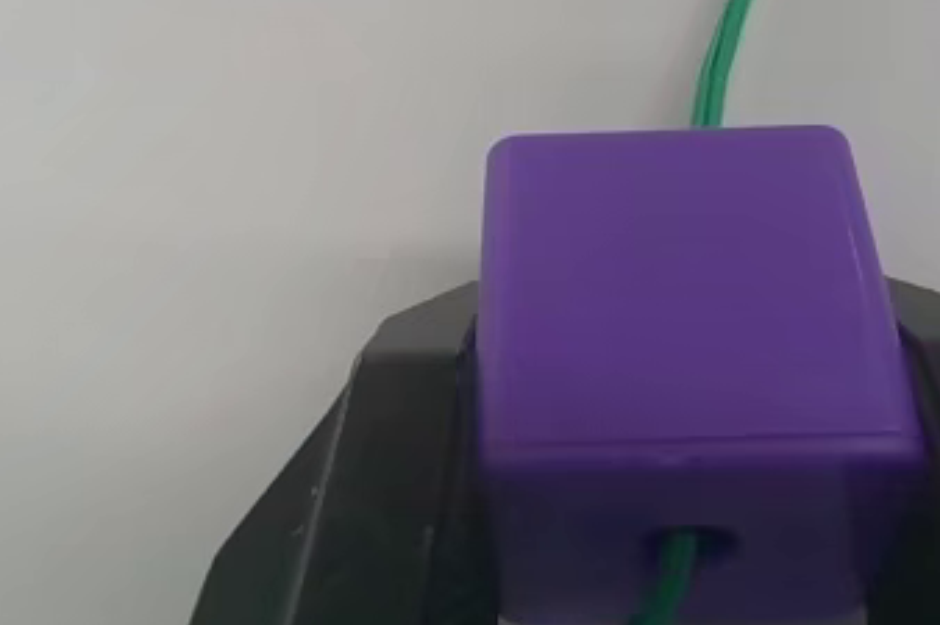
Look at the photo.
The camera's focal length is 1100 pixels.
gripper opening for the purple block - 2.8 centimeters.
the purple block depth value - 7.2 centimeters.
